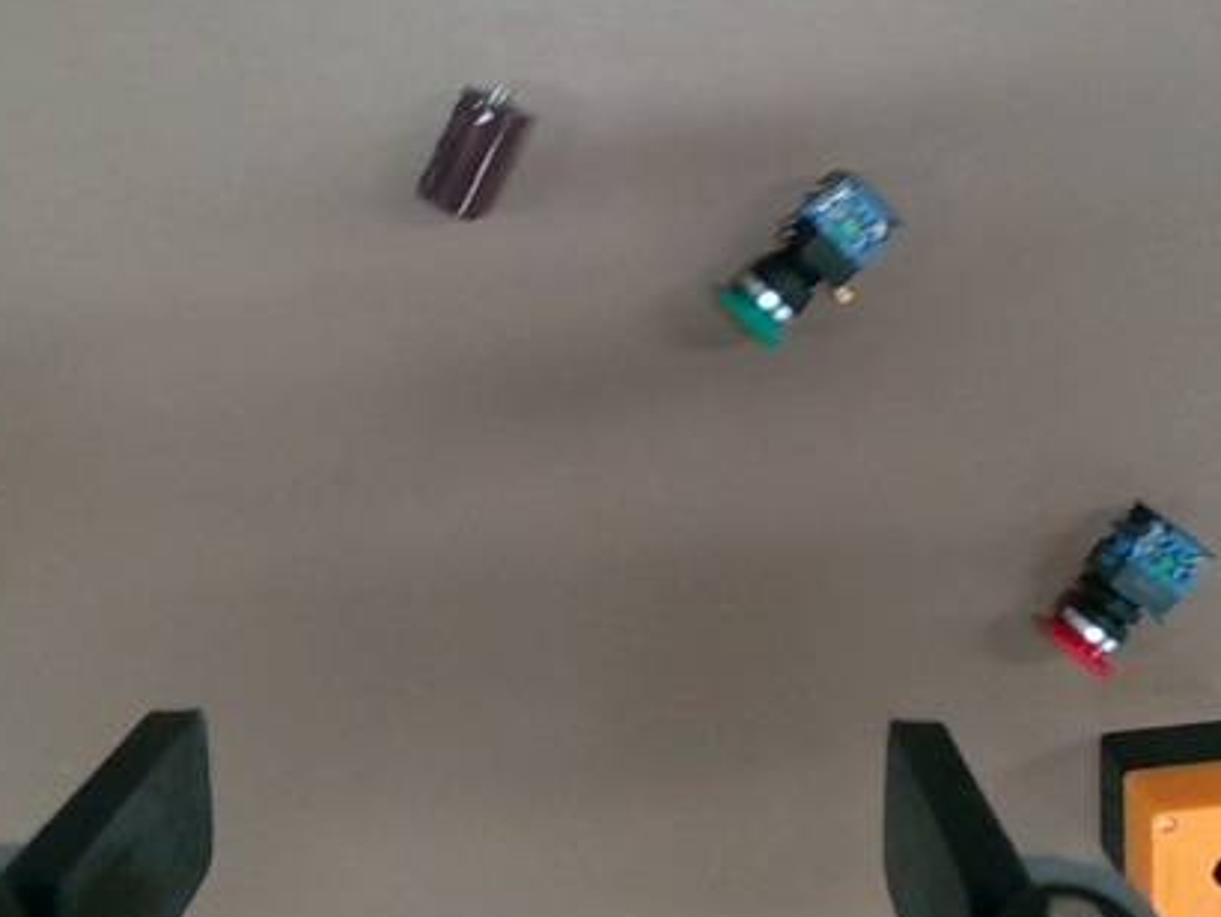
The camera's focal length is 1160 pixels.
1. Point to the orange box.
<1219, 850>
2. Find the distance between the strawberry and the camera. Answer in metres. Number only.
not in the image
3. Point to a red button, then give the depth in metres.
<1121, 593>, 0.535 metres
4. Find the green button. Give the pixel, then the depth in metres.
<805, 257>, 0.496 metres
